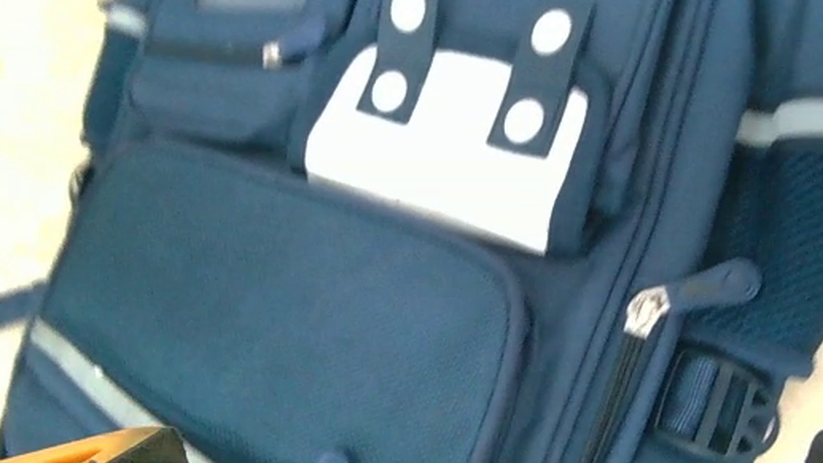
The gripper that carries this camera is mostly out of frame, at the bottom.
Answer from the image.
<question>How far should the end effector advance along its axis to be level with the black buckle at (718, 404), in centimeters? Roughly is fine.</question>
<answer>8 cm</answer>
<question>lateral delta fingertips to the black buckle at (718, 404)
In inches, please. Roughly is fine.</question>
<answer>right 3 in</answer>
